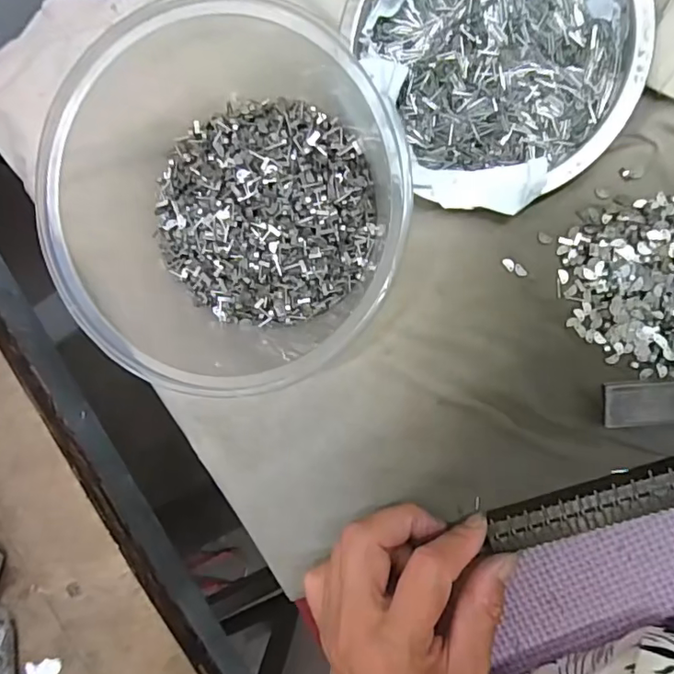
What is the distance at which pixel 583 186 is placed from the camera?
0.771 feet

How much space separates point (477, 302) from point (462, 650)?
0.15 metres

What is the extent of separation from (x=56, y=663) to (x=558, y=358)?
29.7 cm

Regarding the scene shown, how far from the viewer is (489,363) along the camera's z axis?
0.25m

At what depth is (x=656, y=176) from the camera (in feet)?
0.75

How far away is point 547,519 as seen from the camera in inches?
9.61

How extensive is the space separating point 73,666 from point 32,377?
149 millimetres

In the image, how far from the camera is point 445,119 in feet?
0.80

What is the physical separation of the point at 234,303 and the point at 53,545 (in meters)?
0.15

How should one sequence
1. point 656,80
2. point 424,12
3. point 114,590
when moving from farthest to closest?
1. point 114,590
2. point 424,12
3. point 656,80

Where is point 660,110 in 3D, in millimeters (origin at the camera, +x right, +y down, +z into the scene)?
(131, -92, 217)

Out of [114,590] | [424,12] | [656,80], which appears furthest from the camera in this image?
[114,590]

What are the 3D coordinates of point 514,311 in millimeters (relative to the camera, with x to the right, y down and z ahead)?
(81, -12, 246)

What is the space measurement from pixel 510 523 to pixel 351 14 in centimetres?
23.5

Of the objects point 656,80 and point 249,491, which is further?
point 249,491

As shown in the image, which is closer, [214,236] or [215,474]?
[214,236]

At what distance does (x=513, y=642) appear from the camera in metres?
0.27

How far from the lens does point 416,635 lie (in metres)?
0.21

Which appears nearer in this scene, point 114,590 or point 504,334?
point 504,334

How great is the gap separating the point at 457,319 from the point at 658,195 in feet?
0.33

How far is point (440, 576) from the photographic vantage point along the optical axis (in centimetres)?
22.0

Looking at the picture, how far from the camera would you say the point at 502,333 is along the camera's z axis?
248 mm

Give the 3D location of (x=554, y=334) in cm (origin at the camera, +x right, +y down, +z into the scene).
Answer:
(9.8, -0.1, 24.4)
